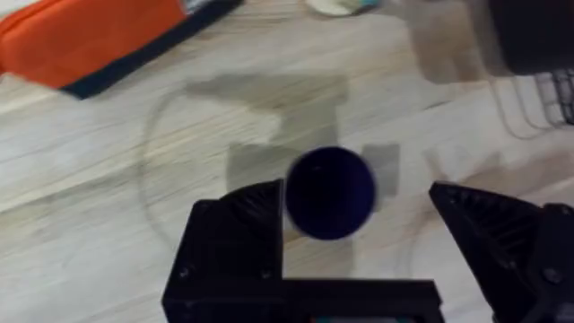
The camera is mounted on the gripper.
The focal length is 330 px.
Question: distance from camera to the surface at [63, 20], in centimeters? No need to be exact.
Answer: 25 centimeters.

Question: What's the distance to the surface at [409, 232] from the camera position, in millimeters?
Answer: 378 millimeters.

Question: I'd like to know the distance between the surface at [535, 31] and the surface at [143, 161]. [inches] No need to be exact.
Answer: 15 inches.

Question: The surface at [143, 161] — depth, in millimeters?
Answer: 350 millimeters.

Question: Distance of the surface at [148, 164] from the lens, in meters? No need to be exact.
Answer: 0.35 meters.

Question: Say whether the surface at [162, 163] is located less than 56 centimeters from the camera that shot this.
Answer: Yes.

